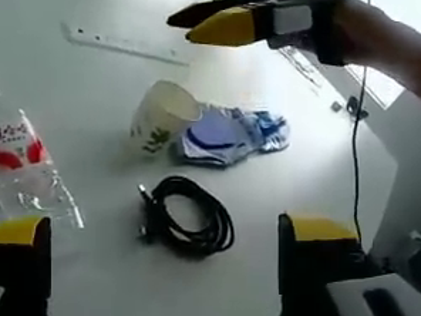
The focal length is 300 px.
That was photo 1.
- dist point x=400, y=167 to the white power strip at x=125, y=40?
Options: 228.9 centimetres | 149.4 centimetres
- 228.9 centimetres
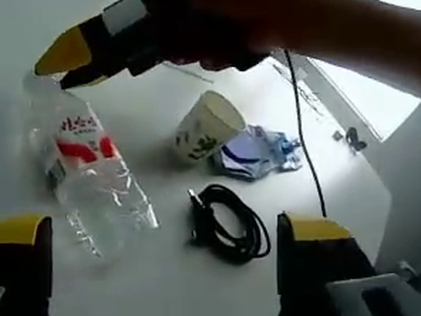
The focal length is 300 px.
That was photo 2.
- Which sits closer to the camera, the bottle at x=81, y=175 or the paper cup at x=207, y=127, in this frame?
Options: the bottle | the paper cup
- the bottle
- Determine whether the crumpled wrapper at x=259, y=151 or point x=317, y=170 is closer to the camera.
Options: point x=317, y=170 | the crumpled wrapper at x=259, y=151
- the crumpled wrapper at x=259, y=151
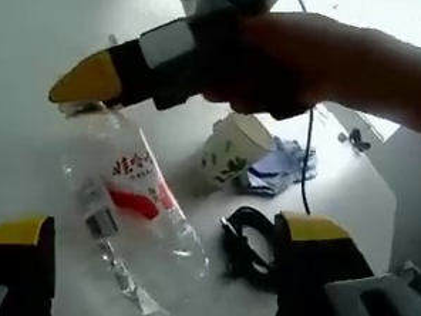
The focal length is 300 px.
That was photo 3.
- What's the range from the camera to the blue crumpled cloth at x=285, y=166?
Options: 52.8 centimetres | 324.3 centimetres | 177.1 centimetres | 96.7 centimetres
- 52.8 centimetres
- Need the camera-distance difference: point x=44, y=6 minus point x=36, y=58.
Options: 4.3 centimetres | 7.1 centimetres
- 7.1 centimetres
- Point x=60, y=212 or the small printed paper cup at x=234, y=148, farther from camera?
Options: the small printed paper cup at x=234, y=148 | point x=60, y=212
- the small printed paper cup at x=234, y=148
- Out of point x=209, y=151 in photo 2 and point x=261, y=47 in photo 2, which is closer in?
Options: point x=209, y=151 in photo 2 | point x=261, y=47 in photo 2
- point x=261, y=47 in photo 2
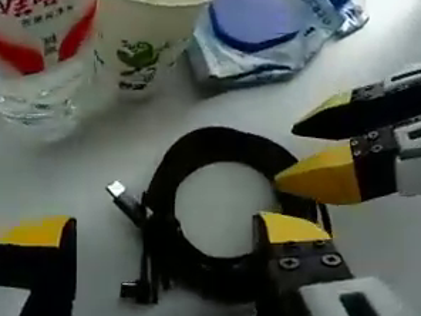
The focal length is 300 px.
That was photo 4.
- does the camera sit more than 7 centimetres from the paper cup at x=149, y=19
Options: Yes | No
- Yes
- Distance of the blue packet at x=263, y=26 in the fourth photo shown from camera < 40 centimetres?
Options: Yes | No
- Yes
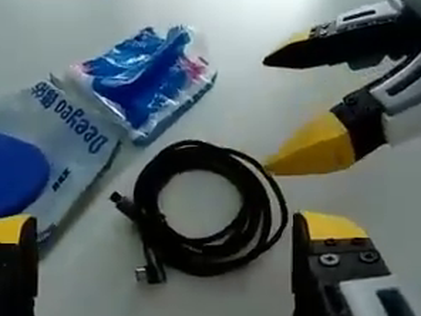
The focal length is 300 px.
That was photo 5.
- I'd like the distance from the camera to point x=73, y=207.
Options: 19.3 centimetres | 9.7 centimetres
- 19.3 centimetres
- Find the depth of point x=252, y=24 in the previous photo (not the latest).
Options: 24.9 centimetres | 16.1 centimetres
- 24.9 centimetres
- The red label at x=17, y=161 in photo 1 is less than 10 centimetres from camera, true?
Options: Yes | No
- No
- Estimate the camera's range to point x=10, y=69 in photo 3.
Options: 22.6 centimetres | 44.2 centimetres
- 22.6 centimetres
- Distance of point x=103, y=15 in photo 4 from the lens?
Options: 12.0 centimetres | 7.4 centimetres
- 12.0 centimetres
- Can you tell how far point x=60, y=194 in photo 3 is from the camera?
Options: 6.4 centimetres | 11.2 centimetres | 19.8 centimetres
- 19.8 centimetres
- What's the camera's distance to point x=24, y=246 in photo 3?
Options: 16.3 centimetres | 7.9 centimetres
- 7.9 centimetres
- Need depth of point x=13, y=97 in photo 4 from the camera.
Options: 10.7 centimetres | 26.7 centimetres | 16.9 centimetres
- 10.7 centimetres
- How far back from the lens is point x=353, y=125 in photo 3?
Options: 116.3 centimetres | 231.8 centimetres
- 231.8 centimetres
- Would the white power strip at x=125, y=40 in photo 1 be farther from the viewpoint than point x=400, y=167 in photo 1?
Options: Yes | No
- No
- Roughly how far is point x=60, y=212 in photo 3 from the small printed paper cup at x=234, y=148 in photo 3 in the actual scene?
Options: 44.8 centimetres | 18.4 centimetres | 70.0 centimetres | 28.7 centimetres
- 18.4 centimetres
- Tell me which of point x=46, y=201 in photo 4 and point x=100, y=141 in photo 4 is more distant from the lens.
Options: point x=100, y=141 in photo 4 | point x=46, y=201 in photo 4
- point x=100, y=141 in photo 4
